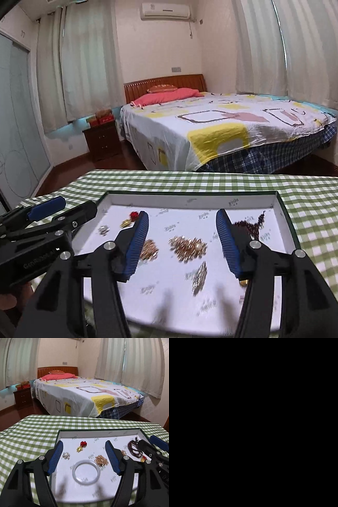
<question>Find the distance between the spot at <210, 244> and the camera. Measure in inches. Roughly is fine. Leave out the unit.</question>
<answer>8</answer>
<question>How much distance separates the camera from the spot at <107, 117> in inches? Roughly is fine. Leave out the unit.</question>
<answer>78</answer>
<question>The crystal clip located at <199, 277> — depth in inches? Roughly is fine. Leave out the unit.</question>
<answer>6</answer>
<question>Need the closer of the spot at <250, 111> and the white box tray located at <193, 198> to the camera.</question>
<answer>white box tray located at <193, 198></answer>
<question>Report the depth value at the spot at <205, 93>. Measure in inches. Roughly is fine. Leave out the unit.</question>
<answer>90</answer>
